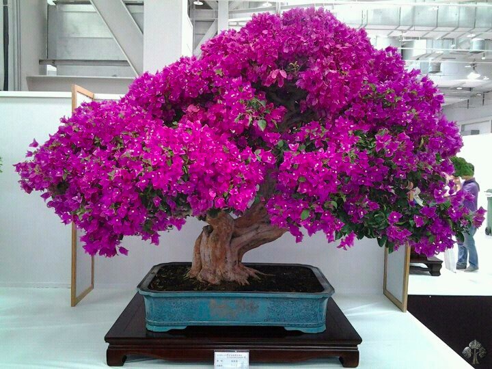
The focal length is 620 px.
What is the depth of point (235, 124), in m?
1.89
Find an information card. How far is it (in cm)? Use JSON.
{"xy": [231, 360], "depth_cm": 203.3}
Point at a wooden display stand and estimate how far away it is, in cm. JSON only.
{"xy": [229, 338], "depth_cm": 207.2}
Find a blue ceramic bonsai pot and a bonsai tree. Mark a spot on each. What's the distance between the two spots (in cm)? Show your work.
Blue ceramic bonsai pot: at (236, 306), depth ≈ 210.6 cm
Bonsai tree: at (262, 148), depth ≈ 192.0 cm
Offset in the image plane ≈ 53.1 cm
Depth offset = 210.6 − 192.0 = 18.6 cm
Total distance = √(offset in the image plane² + depth offset²) = √(53.1² + 18.6²) = 56.3 cm
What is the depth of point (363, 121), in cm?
196.0
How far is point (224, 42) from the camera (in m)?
2.00
